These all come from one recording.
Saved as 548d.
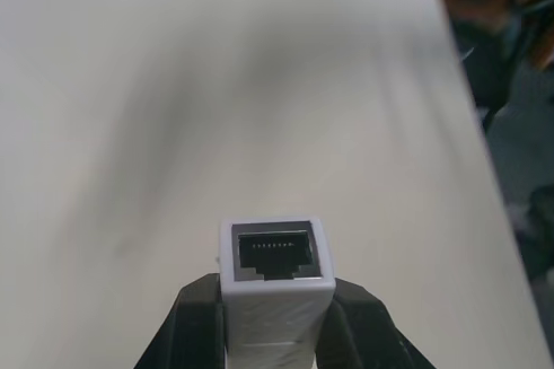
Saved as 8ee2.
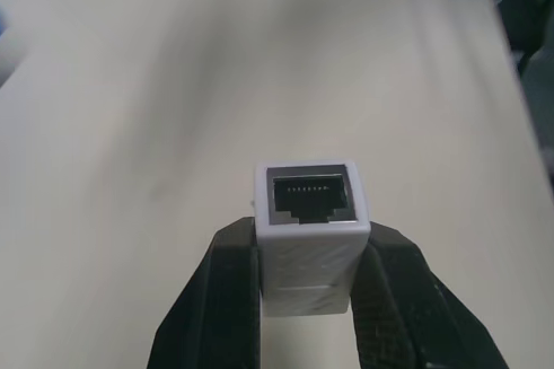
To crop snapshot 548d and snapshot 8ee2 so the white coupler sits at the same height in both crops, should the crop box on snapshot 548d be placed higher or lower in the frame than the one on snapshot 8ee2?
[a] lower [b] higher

a

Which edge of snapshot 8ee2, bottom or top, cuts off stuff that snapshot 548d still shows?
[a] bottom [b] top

b

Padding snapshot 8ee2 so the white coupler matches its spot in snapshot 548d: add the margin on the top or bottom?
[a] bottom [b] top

b

